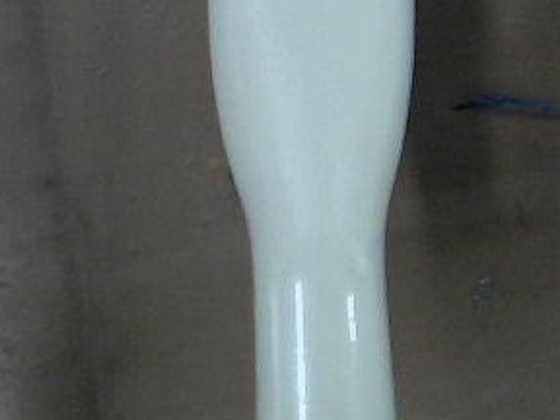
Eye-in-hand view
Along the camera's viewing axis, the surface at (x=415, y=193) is 30.4 cm out.
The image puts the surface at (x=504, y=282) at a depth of 30.6 cm.
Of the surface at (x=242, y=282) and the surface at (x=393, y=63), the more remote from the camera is the surface at (x=242, y=282).
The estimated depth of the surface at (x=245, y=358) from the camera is 30.0 cm.
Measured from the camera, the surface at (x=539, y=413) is 30.6 cm away.
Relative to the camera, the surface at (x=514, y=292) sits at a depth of 30.7 cm.
